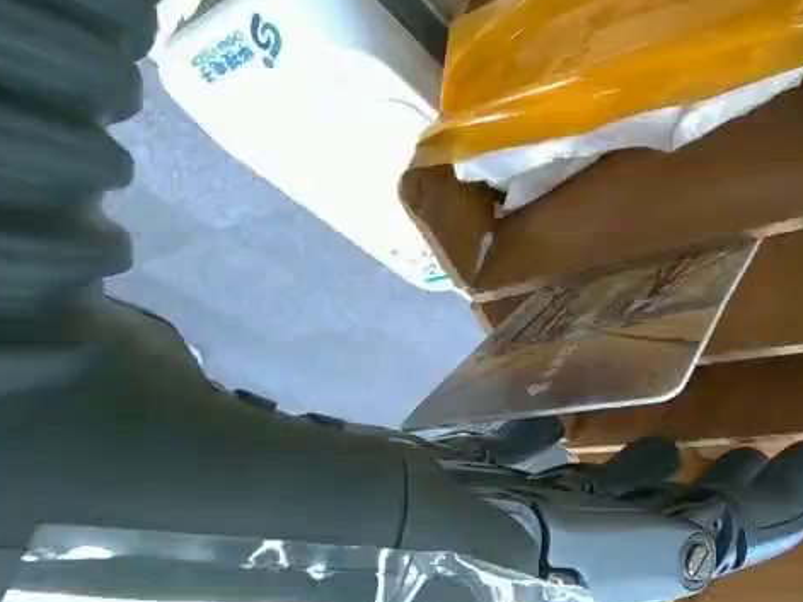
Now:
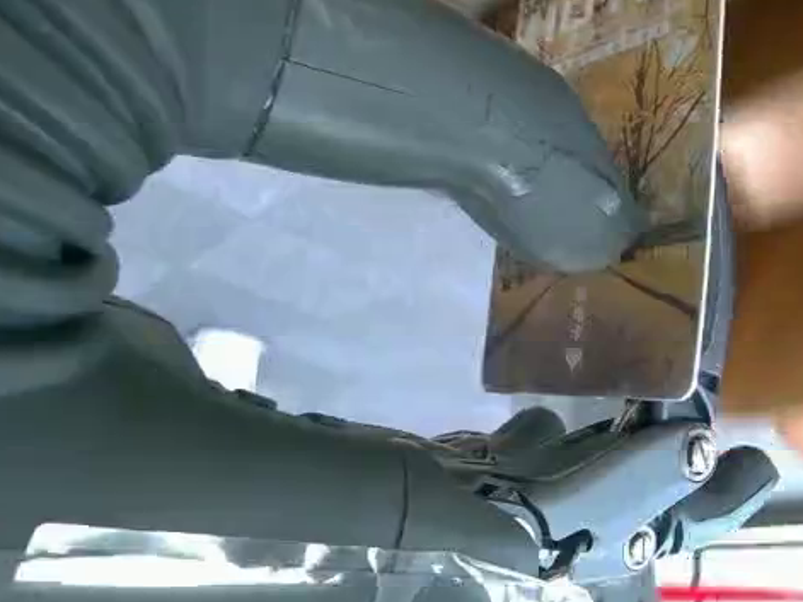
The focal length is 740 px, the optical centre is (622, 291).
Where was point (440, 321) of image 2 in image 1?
[388, 361]
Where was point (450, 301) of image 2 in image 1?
[402, 343]
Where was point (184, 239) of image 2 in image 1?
[142, 239]
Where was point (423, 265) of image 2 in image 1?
[381, 305]
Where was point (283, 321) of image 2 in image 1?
[227, 335]
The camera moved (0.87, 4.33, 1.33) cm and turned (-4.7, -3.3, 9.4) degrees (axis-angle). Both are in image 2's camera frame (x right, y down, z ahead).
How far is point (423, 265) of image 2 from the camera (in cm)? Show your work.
Same point in image 1: (381, 305)
Lens distortion: small
Corrected for the turn = (381, 305) rotated by (4.7, 3.3, -9.4) degrees = (428, 280)
Parallax in y = 280 - 265 = 15 px
Pixels from centre = 280 - 291 = -11 px
Depth = (focal length * move down - pixels from centre * move ahead) / parallax = (740 * 4.33 - (-11) * 1.33) / 15 = (3204.2 - (-14.63)) / 15 = 3218.83 / 15 = 214.6 cm
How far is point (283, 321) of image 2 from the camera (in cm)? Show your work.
Same point in image 1: (227, 335)
Lens distortion: small
Corrected for the turn = (227, 335) rotated by (4.7, 3.3, -9.4) degrees = (289, 333)
Parallax in y = 333 - 321 = 12 px
Pixels from centre = 333 - 291 = 42 px
Depth = (focal length * move down - pixels from centre * move ahead) / parallax = (740 * 4.33 - 42 * 1.33) / 12 = (3204.2 - 55.86) / 12 = 3148.34 / 12 = 262.4 cm
